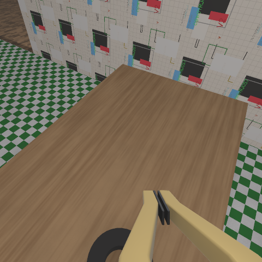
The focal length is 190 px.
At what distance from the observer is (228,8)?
17.49 inches

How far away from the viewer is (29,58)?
0.495m

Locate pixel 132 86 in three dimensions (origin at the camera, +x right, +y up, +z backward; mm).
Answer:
(3, 100, -436)

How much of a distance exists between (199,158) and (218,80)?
1.070ft

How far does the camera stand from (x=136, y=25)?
57.3cm

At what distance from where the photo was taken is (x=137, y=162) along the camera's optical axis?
0.299m

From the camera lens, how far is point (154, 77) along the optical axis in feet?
1.535

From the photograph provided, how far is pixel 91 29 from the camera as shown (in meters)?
0.662

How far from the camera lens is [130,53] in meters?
0.641

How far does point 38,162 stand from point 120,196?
0.438 ft

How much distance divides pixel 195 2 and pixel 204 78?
19.0 centimetres

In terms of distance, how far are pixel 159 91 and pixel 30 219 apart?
0.334 meters

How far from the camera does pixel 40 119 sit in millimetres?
346

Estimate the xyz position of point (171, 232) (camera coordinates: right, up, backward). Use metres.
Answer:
(0.048, -0.122, -0.235)

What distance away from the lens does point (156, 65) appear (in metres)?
0.620

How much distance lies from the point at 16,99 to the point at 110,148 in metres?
0.234

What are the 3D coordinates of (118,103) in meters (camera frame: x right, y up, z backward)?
(-0.027, 0.056, -0.392)

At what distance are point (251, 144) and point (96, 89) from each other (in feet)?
1.640
